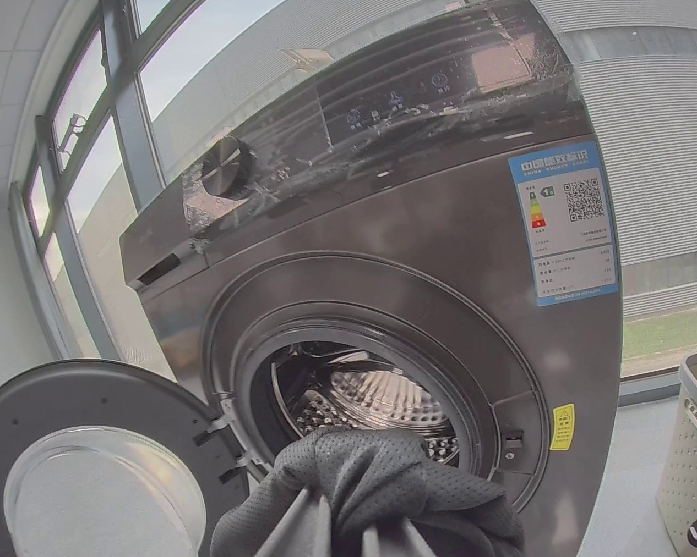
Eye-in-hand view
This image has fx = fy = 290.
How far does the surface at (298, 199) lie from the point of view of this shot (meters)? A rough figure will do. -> Approx. 0.25 m
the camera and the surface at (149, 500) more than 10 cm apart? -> Yes
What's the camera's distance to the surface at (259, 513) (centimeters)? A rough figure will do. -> Approx. 8 cm
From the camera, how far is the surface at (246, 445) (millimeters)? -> Approx. 396 mm
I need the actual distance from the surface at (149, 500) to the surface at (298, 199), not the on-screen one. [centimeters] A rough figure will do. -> Approx. 39 cm
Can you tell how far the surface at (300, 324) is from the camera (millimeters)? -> Approx. 293 mm
